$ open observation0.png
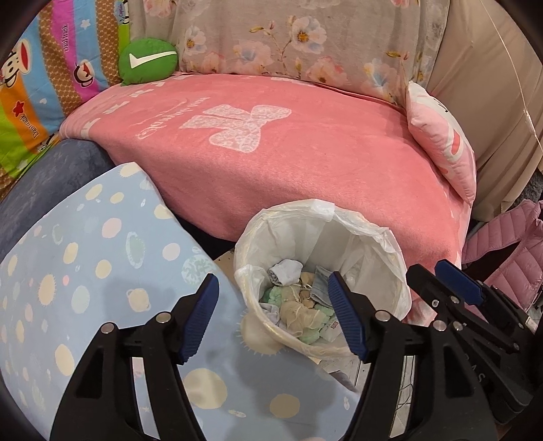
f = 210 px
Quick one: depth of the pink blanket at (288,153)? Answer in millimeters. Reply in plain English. Approximately 403 mm.
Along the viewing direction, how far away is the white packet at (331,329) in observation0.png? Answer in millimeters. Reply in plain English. 388 mm or so.
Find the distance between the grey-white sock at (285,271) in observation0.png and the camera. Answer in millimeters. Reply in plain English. It's 426 mm away.
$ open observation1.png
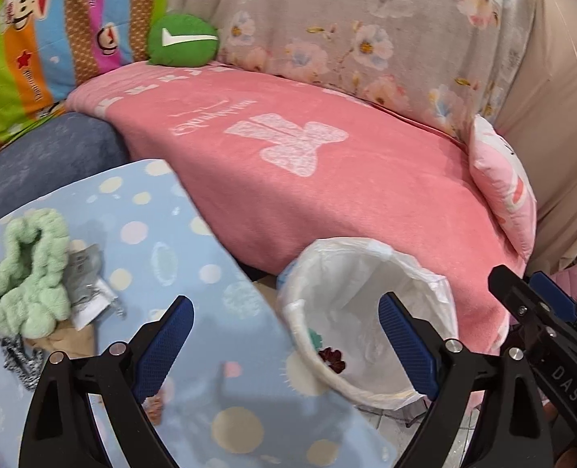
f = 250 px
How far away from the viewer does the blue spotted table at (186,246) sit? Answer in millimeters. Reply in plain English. About 332 mm.
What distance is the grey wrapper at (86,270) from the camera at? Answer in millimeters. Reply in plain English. I'd estimate 246 mm.
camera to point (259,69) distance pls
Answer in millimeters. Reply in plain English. Point (259,69) sits about 957 mm away.
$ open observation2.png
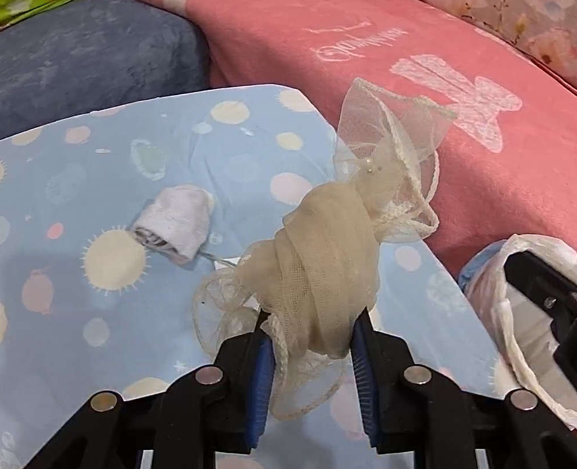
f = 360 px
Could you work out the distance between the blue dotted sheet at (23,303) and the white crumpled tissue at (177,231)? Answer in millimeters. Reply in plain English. My estimate is 164 mm.
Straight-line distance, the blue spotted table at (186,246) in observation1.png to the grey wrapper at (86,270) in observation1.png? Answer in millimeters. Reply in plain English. That's roughly 154 mm.
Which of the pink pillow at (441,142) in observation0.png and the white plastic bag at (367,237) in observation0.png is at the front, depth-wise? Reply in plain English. The white plastic bag is nearer the lens.
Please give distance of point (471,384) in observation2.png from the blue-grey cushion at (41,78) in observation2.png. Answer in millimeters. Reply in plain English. Estimated: 736 mm.
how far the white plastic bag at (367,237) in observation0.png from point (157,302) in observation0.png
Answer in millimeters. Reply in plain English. That's roughly 336 mm.
